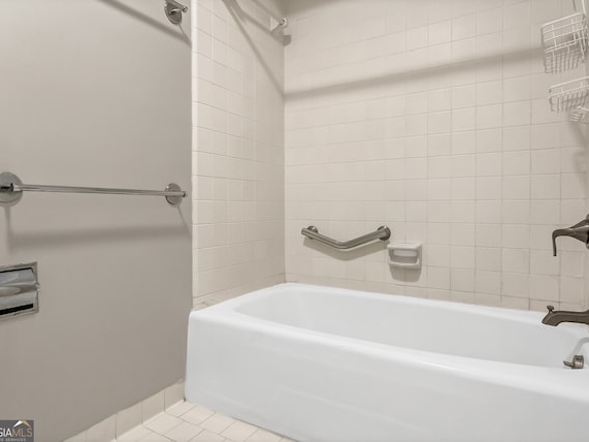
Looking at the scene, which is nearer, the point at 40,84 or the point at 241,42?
the point at 40,84

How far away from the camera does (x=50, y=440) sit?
1.16 m

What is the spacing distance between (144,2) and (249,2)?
30.1 inches

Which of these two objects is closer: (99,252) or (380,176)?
(99,252)

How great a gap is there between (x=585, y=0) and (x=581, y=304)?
4.21 feet

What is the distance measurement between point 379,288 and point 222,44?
1.60m

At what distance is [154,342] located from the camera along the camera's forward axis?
1.50 metres

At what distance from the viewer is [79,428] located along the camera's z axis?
1.24 m

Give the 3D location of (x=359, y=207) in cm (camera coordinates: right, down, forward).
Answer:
(39, -8, 209)

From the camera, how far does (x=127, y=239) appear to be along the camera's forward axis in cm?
139

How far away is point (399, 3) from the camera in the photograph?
193 centimetres

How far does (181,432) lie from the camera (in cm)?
138

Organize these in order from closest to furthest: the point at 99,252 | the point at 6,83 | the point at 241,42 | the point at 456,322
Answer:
the point at 6,83 < the point at 99,252 < the point at 456,322 < the point at 241,42

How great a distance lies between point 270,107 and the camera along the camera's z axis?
2209mm

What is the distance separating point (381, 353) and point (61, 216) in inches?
46.3

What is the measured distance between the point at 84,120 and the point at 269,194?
1145mm

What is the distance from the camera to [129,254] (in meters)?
1.40

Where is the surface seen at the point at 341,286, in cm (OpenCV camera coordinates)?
(30, 41, 216)

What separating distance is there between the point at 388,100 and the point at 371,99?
10 cm

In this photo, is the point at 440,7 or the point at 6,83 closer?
the point at 6,83

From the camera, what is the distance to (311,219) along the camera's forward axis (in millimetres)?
2265

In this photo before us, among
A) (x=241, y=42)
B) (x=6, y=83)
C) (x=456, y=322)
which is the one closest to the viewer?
(x=6, y=83)

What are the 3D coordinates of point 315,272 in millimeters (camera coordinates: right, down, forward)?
(136, 334, 2260)
